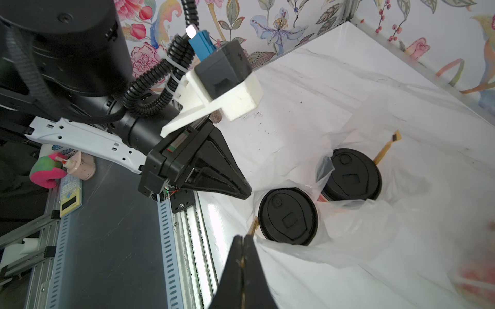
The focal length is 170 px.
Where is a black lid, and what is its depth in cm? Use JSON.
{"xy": [287, 215], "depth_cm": 25.2}
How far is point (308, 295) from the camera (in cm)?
35.0
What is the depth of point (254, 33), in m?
0.614
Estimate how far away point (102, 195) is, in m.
0.594
